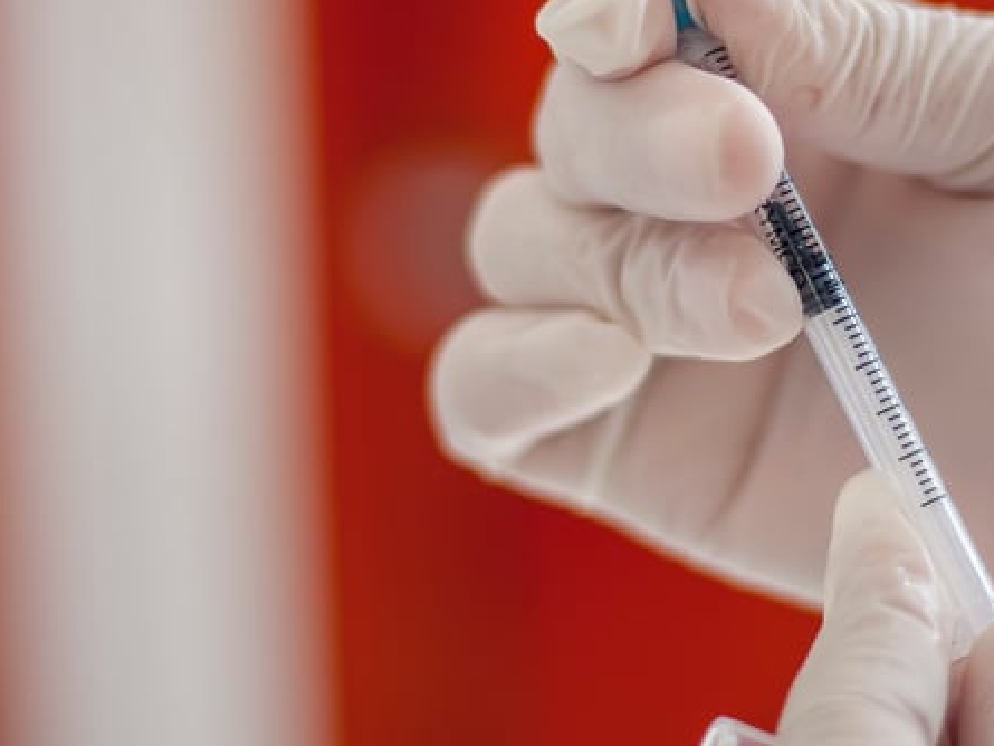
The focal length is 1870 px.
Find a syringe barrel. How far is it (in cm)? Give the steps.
Location: (863, 383)
Edge pixels: (686, 25), (983, 624)
Apparent size = sqrt((983 - 686)^2 + (624 - 25)^2) = 669 px
Actual size ≈ 7.5 cm
Depth = focal length * actual size / apparent size = 1870 * 7.5 / 669 = 21.0 cm
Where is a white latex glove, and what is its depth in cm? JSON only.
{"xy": [966, 282], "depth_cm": 25.0}
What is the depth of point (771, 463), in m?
0.252
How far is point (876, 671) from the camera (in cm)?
17.4
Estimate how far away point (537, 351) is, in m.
0.237
